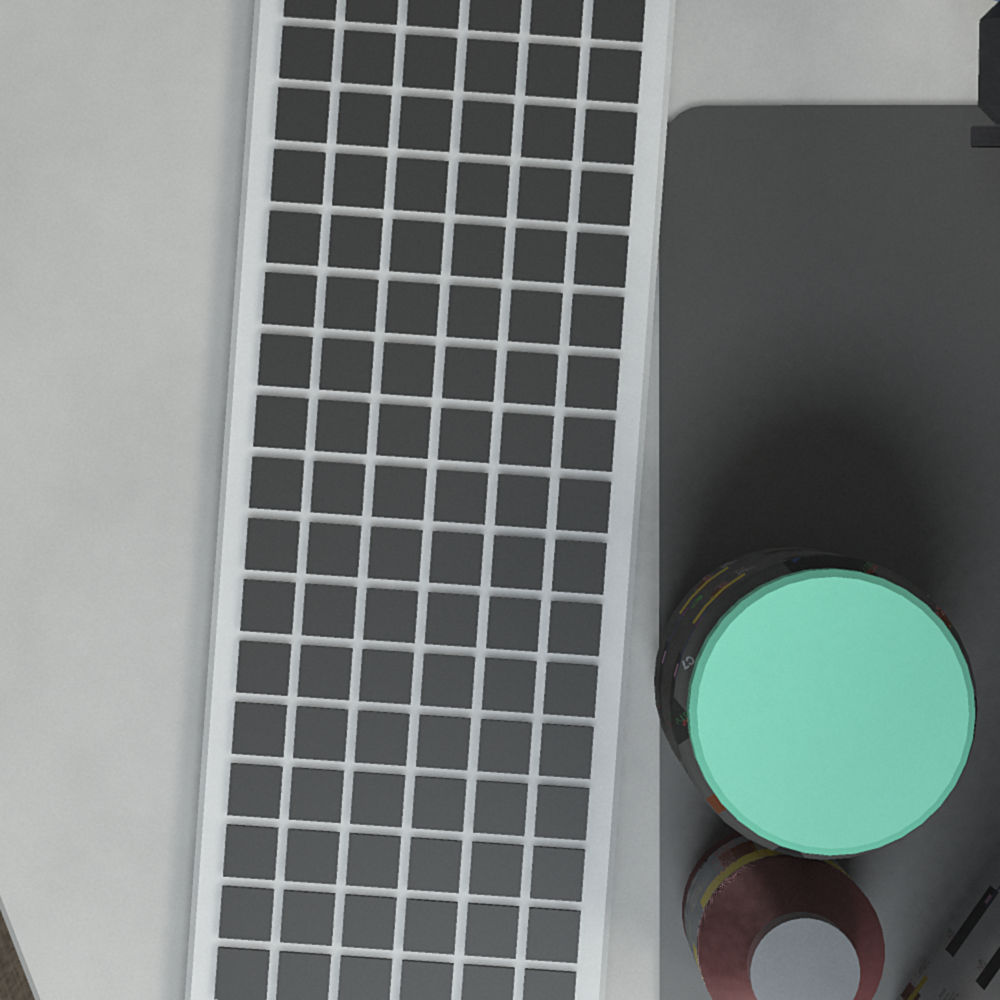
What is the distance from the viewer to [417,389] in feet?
3.152

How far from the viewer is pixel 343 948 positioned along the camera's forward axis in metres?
0.965

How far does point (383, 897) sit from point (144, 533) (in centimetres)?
13.6

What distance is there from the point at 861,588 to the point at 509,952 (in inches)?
7.54

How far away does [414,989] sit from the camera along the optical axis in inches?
37.88

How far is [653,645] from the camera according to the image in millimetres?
978

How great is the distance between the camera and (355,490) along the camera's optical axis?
0.961 meters

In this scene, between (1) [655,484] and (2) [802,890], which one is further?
(1) [655,484]

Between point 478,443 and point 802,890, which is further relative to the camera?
point 478,443

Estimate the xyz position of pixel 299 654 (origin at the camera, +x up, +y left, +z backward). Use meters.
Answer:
(-0.048, 0.062, -0.964)

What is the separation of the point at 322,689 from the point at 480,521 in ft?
0.233

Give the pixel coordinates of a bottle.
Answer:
[780,926]

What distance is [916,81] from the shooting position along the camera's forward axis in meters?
0.977

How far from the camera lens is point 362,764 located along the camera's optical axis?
965 millimetres

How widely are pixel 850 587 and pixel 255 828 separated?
0.222 metres

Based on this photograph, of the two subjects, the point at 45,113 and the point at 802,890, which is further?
the point at 45,113

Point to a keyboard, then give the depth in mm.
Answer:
[430, 499], 964 mm

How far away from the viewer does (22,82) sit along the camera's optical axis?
3.206 feet

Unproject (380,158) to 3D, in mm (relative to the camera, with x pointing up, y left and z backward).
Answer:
(105, 37, -960)
